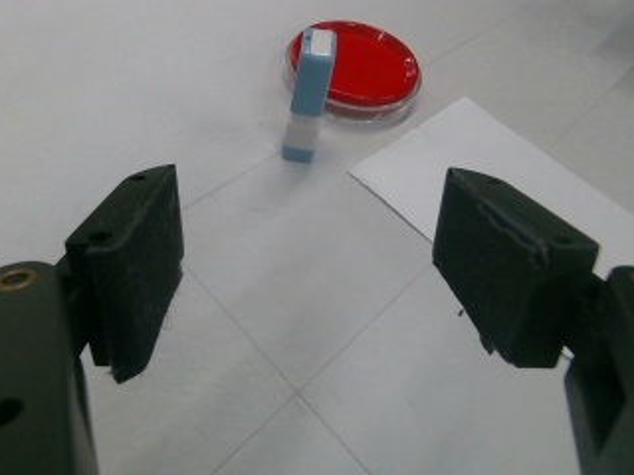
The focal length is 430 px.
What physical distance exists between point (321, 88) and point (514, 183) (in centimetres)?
12.1

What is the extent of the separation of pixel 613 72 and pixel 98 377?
1.224 ft

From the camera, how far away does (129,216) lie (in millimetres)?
82

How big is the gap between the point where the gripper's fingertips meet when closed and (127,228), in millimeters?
43

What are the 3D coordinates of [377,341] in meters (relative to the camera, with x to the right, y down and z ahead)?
(0.023, 0.041, 0.172)

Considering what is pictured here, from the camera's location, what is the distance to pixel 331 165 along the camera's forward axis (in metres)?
0.22

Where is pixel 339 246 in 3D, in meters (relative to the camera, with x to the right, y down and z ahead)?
(0.010, 0.004, 0.193)

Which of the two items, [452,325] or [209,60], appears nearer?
[452,325]

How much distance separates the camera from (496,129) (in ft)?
0.85

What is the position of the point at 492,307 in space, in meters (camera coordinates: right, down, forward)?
(0.036, 0.015, 0.093)

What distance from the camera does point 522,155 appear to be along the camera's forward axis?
0.25 meters

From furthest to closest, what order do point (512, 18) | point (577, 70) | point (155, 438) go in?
point (512, 18), point (577, 70), point (155, 438)

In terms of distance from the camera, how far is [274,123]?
22.9 centimetres

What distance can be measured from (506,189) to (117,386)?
0.14 metres

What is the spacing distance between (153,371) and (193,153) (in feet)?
0.35

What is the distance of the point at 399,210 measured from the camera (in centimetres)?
21.1

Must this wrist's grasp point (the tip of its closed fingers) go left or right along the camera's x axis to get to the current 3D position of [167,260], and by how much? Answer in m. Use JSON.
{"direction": "left", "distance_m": 0.031}

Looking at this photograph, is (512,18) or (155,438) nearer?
(155,438)

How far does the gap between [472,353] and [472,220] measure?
3.75 inches

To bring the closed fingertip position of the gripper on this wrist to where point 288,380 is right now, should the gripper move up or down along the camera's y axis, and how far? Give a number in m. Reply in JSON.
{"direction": "down", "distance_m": 0.057}

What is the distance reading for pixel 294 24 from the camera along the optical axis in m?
0.29

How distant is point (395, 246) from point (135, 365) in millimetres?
140

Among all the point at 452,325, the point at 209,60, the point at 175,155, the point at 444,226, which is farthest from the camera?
the point at 209,60

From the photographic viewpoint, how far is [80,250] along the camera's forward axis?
0.240 ft

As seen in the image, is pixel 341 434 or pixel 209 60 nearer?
pixel 341 434

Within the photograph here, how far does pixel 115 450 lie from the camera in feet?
0.43

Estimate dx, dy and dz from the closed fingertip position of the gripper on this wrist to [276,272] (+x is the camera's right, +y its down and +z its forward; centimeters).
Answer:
(-1.3, 1.9, 7.2)
